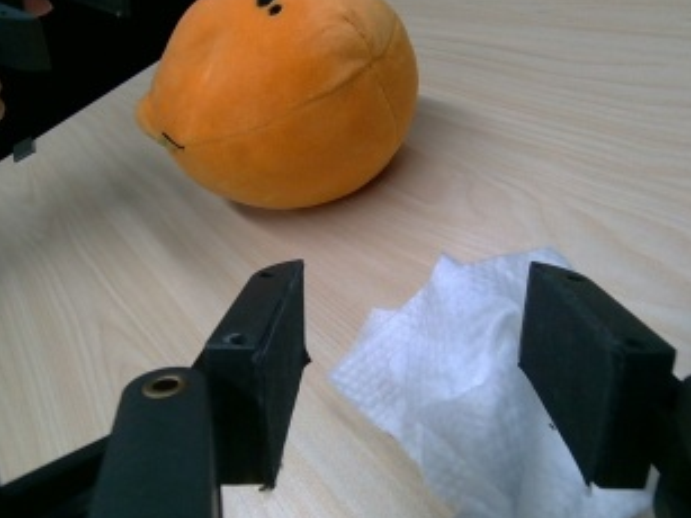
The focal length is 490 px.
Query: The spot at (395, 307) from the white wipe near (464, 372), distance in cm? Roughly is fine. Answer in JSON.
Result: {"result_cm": 8}
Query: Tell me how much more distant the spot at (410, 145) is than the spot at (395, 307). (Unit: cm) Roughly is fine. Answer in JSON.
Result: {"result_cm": 8}
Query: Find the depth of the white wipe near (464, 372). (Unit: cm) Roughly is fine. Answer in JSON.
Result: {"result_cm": 14}
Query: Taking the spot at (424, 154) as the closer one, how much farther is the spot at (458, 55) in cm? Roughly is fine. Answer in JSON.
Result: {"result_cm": 6}
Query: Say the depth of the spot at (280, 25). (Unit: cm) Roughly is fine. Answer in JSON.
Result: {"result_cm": 20}
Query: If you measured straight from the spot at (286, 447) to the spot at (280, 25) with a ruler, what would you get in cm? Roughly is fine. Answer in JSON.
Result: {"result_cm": 17}
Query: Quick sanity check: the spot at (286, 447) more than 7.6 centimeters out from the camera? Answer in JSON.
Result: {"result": true}
